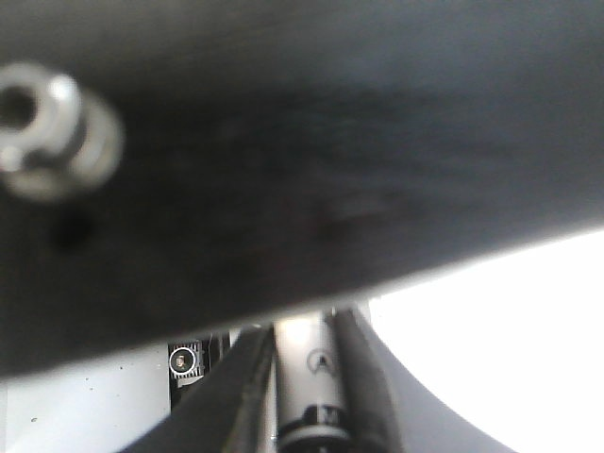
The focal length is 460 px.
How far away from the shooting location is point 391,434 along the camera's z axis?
0.210 ft

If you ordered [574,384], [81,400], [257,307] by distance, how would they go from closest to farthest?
[257,307] → [574,384] → [81,400]

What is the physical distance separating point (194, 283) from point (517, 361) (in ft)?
0.789

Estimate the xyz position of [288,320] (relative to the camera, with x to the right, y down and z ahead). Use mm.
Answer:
(-3, 25, 111)

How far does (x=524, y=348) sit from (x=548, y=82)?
0.191m

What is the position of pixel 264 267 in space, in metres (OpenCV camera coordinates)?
(-0.013, 0.020, 0.176)

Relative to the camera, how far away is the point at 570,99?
19.5 centimetres

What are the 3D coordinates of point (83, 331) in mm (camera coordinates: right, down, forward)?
(-91, 49, 197)

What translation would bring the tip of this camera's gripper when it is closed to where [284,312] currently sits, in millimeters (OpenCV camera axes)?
(-7, -5, 13)

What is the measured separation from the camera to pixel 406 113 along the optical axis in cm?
18.9

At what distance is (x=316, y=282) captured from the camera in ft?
0.570

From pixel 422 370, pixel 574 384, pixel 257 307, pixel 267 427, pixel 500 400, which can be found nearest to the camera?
pixel 267 427

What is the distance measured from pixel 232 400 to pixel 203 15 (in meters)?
0.174

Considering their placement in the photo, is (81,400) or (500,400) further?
(81,400)

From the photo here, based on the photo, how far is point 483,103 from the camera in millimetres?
192

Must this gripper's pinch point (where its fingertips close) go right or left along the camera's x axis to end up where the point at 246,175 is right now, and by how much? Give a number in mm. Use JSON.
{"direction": "left", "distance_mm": 24}

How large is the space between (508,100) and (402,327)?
0.257 m

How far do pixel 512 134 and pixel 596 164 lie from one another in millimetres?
39

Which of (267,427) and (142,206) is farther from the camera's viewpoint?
(142,206)

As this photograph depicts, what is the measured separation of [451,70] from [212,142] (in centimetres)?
10.2

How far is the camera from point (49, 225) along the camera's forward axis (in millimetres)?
218

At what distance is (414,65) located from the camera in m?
0.190

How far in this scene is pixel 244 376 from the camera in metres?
0.082

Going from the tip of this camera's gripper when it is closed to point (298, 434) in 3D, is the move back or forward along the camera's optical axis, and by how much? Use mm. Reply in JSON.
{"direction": "back", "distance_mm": 28}

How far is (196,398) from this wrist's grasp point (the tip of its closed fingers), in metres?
0.045

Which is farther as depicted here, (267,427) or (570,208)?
(570,208)

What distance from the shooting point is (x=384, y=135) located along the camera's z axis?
18.8 cm
